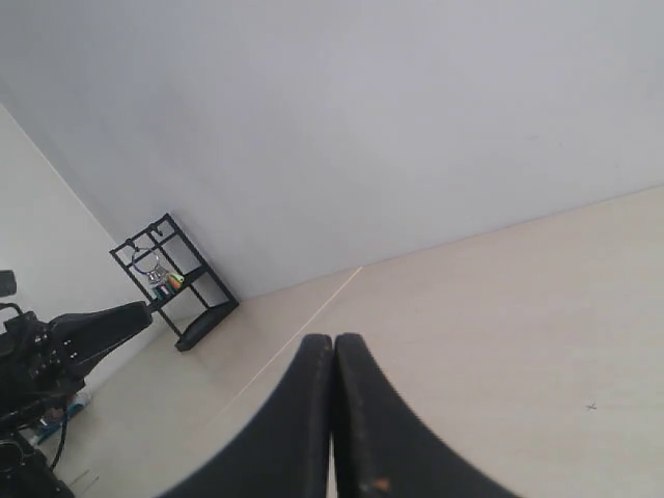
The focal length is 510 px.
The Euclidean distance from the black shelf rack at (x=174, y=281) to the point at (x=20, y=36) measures 2.8 feet.
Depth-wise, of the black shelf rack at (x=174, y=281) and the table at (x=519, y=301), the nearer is the table.
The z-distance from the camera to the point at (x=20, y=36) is 4.9 feet.
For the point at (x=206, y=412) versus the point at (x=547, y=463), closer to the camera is the point at (x=547, y=463).
